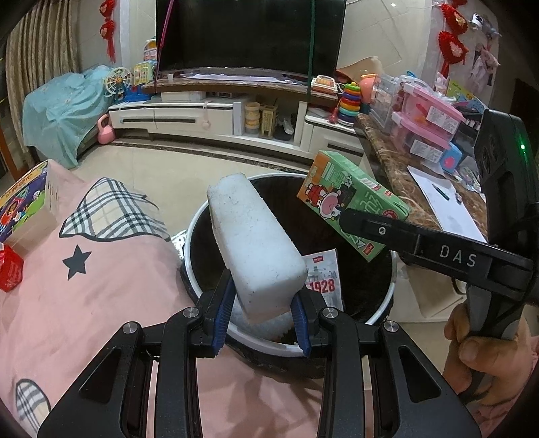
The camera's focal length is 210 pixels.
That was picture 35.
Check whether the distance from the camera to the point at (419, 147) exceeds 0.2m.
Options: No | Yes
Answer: Yes
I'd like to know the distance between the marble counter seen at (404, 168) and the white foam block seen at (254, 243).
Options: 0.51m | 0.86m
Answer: 0.51m
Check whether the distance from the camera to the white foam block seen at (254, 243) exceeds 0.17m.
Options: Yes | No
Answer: No
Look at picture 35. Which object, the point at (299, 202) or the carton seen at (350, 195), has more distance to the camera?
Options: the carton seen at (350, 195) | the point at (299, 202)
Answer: the point at (299, 202)
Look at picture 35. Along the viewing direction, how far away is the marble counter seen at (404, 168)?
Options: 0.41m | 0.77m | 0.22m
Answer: 0.41m
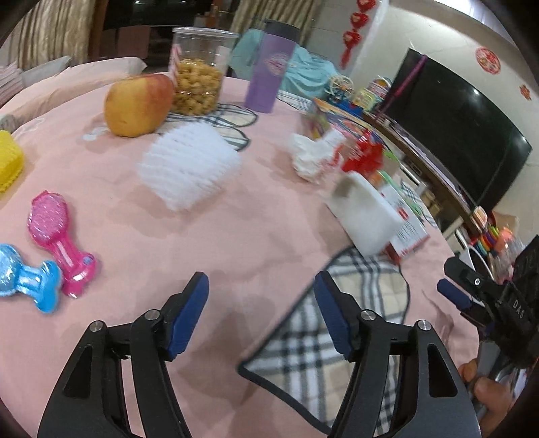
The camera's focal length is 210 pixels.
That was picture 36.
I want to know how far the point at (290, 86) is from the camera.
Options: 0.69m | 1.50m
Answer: 1.50m
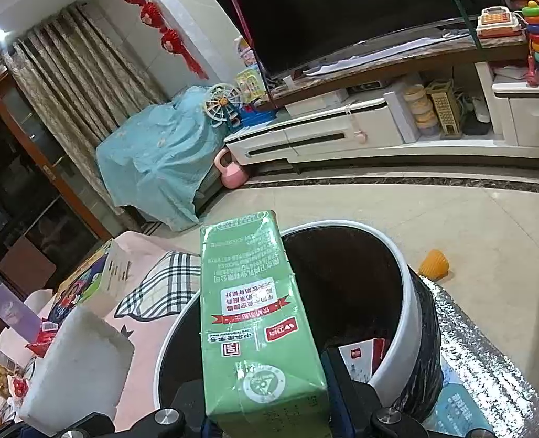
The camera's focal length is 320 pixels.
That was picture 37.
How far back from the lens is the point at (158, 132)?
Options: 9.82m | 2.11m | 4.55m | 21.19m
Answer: 2.11m
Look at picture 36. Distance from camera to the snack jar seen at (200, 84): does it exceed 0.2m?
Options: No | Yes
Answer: Yes
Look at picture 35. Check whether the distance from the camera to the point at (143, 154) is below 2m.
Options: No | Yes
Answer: Yes
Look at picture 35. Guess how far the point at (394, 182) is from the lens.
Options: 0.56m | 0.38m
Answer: 0.38m
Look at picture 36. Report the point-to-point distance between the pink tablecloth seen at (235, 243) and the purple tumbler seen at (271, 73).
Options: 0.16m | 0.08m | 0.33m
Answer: 0.33m
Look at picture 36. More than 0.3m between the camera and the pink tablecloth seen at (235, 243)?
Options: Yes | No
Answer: No
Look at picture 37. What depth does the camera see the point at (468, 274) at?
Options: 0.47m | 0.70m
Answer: 0.70m
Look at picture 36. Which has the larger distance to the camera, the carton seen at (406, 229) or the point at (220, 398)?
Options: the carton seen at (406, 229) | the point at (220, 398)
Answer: the carton seen at (406, 229)
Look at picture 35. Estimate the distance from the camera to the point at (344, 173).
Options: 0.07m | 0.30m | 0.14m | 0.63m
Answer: 0.14m
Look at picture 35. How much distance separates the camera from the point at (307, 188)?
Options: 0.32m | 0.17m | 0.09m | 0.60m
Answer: 0.17m
